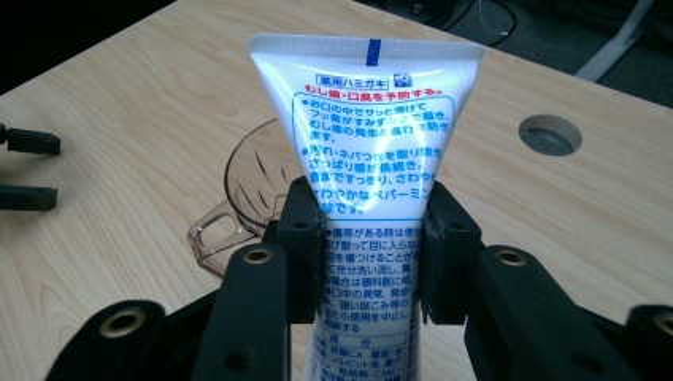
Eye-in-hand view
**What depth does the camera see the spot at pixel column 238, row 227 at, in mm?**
About 180 millimetres.

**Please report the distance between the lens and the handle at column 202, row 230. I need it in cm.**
About 18.2 centimetres from the camera.

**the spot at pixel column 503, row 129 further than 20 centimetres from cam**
yes

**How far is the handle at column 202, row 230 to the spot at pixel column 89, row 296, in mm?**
I'd say 154 millimetres.

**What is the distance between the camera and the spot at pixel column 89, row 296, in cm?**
I'd estimate 26.2 centimetres.

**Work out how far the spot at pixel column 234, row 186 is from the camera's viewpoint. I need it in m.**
I'd estimate 0.183 metres.

